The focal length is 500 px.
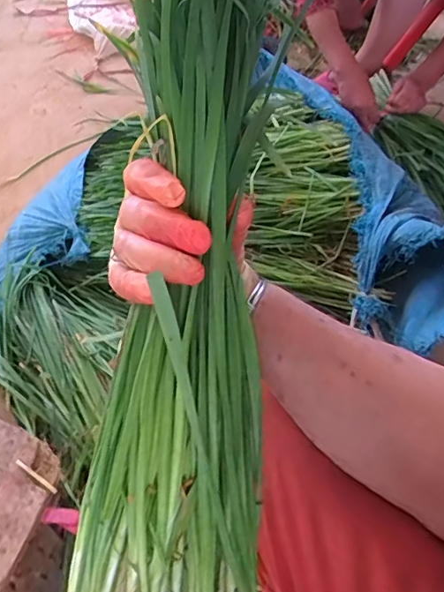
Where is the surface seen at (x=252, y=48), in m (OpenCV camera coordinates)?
(0.020, -0.154, 0.294)

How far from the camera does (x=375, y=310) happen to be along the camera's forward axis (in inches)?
28.82

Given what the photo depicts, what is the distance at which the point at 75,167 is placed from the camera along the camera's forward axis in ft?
3.367

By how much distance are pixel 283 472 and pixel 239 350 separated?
13.3 centimetres

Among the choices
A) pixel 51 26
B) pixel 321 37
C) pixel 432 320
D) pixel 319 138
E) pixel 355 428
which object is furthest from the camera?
pixel 51 26

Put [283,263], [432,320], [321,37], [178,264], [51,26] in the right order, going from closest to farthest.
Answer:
1. [178,264]
2. [432,320]
3. [283,263]
4. [321,37]
5. [51,26]

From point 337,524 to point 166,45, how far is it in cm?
34.5

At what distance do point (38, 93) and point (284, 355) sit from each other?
46.60 inches

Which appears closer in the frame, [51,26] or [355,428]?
[355,428]

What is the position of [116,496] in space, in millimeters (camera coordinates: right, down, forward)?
(-62, 111, 314)

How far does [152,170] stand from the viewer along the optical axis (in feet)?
0.974

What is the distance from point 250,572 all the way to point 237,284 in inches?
6.63

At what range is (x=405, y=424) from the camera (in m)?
0.364

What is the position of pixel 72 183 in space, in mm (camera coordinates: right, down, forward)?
(-309, -233, 999)

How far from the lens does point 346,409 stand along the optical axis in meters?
0.373

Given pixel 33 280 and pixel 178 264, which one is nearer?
pixel 178 264

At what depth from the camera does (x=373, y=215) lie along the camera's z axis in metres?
0.802

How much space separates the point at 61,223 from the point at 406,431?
717mm

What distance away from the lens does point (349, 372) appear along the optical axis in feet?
1.223

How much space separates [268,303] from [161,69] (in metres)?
0.183

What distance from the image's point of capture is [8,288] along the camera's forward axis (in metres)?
0.812

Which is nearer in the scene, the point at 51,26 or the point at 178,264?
the point at 178,264

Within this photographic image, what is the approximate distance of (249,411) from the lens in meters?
0.340
